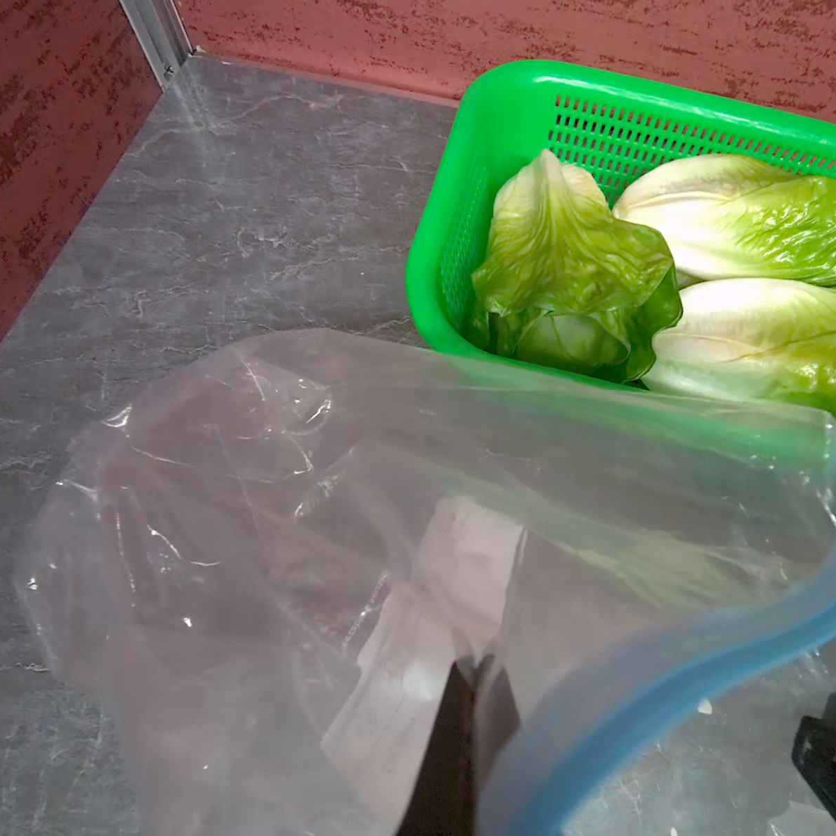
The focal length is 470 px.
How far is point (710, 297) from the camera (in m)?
0.300
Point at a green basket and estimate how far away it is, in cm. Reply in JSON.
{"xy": [614, 123], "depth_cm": 37.4}
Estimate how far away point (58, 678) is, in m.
0.260
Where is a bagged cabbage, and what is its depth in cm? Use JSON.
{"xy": [576, 276], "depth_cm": 26.6}
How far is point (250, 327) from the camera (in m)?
0.359
